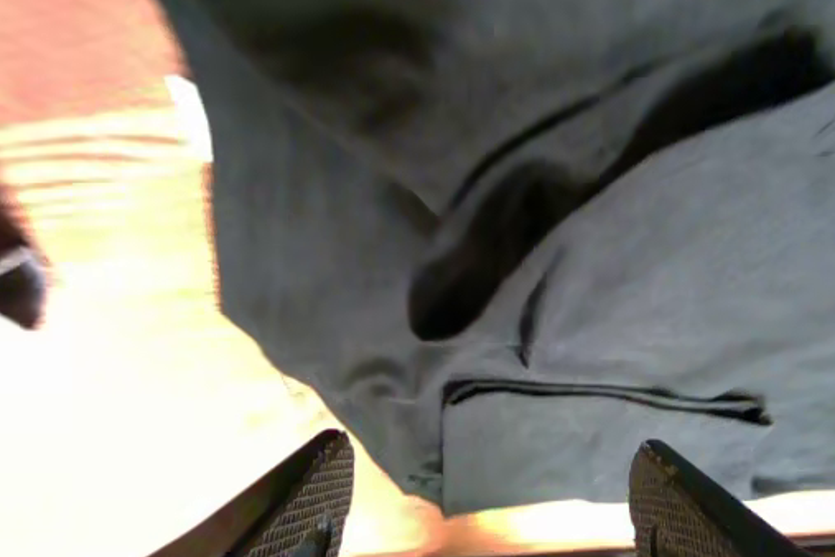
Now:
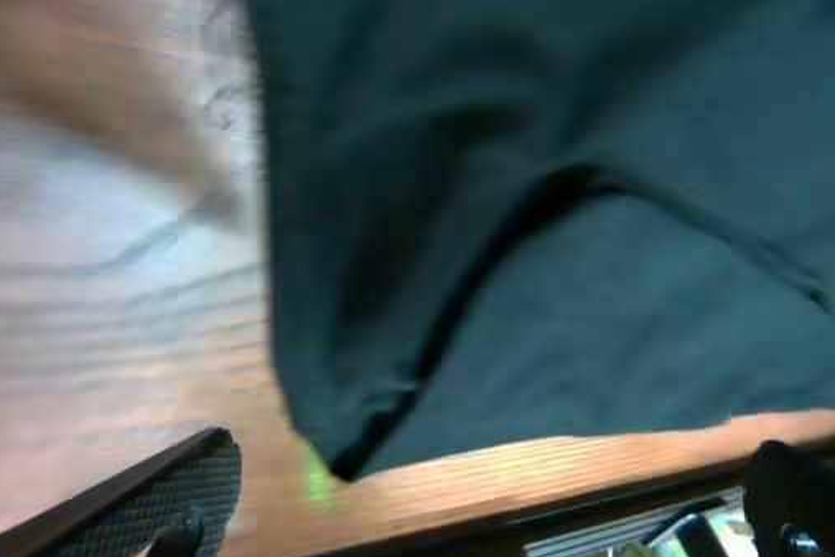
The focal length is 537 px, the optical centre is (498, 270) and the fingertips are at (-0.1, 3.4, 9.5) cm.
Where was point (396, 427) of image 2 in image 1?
[447, 494]
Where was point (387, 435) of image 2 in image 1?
[446, 498]
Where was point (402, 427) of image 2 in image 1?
[450, 494]
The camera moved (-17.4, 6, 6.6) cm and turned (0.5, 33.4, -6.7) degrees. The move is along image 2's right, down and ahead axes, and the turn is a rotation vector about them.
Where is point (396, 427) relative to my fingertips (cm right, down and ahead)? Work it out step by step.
Same point in image 1: (447, 494)
Lens distortion: small
Corrected for the turn = (447, 494) rotated by (-0.5, -33.4, 6.7) degrees = (26, 536)
Shift in x = 26 - 396 = -370 px
Pixels from centre = 26 - 498 = -472 px
Depth = (focal length · move right - pixels from centre · move ahead) / shift = (537 · (-17.4) - (-472) · 6.6) / (-370) = (-9343.8 - (-3115.2)) / (-370) = -6228.6 / (-370) = 16.8 cm
Right of the camera = (x - centre x) · depth / focal length = (396 - 498) · 16.8 / 537 = -3.2 cm
Down from the camera = (y - centre y) · depth / focal length = (427 - 270) · 16.8 / 537 = 4.9 cm
Offset = (right, down, depth) - fingertips = (-3.2, 4.9, 16.8) - (-0.1, 3.4, 9.5) = (-3.1, 1.5, 7.3) cm
Between the fingers? no
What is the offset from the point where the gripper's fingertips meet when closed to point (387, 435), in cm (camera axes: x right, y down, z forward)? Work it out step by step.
Same point in image 1: (446, 498)
Lens distortion: small
Corrected for the turn = (446, 498) rotated by (-0.5, -33.4, 6.7) degrees = (23, 541)
Shift in x = 23 - 387 = -364 px
Pixels from centre = 23 - 498 = -475 px
Depth = (focal length · move right - pixels from centre · move ahead) / shift = (537 · (-17.4) - (-475) · 6.6) / (-364) = (-9343.8 - (-3135)) / (-364) = -6208.8 / (-364) = 17.1 cm
Right of the camera = (x - centre x) · depth / focal length = (387 - 498) · 17.1 / 537 = -3.5 cm
Down from the camera = (y - centre y) · depth / focal length = (435 - 270) · 17.1 / 537 = 5.3 cm
Offset = (right, down, depth) - fingertips = (-3.5, 5.3, 17.1) - (-0.1, 3.4, 9.5) = (-3.4, 1.9, 7.6) cm
Between the fingers? no
